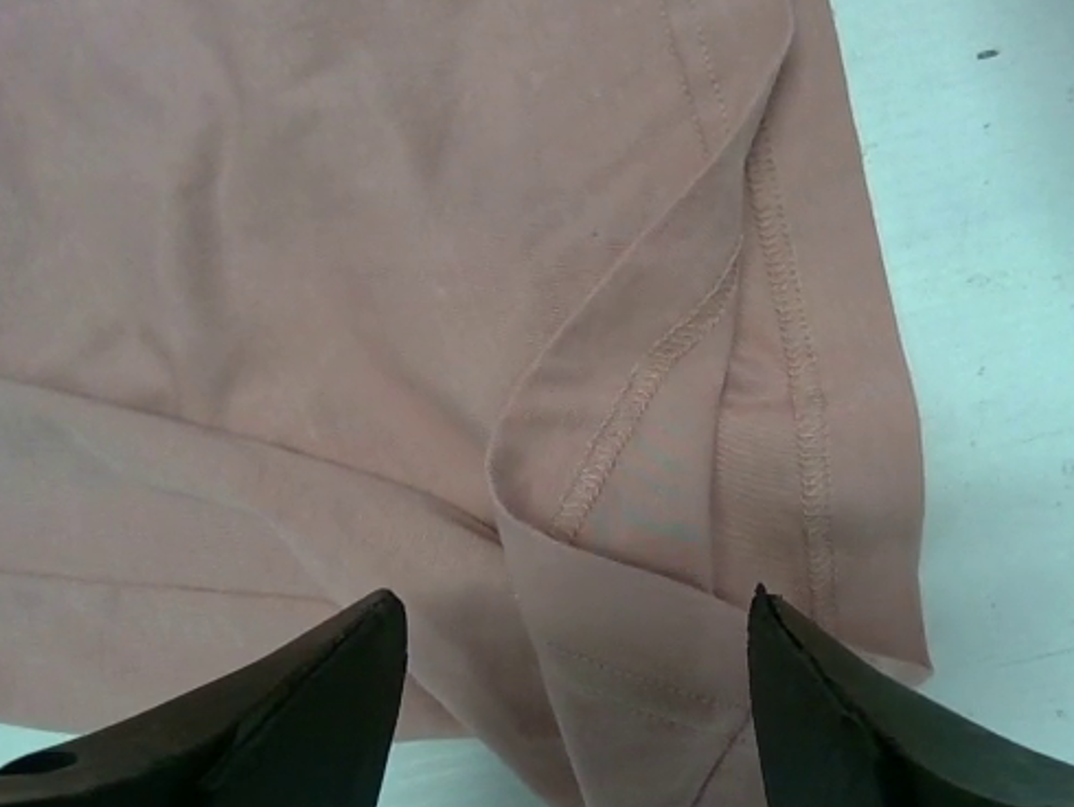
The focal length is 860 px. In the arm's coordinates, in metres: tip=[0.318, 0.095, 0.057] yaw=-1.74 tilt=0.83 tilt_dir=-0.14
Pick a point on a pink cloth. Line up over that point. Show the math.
Pink cloth: pixel (459, 297)
Spot straight below the gripper: (586, 591)
Gap right in the image ≈ -0.029 m
Gap up in the image ≈ 0.062 m
Image right, in the arm's axes = (cos(yaw), sin(yaw)) = (cos(-1.74), sin(-1.74)) = (-0.168, -0.986)
Image up, in the arm's axes = (-sin(yaw), cos(yaw)) = (0.986, -0.168)
Move = gap right · image right + gap up · image up = -0.029 · (-0.168, -0.986) + 0.062 · (0.986, -0.168) = (0.066, 0.018) m
Target = tip + move = (0.318, 0.095) + (0.066, 0.018) = (0.384, 0.113) m
Distance to move = √(0.066² + 0.018²) = 0.068 m
Lined up to begin with (within 0.02 m)? 0.068 ≥ 0.02, so no
